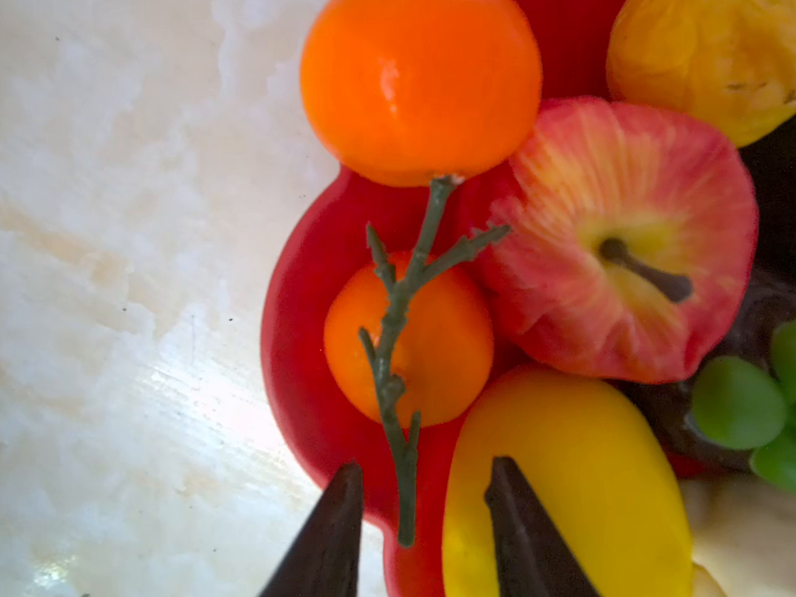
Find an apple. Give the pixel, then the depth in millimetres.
(x=614, y=238), 81 millimeters
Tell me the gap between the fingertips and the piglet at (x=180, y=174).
Not in the image
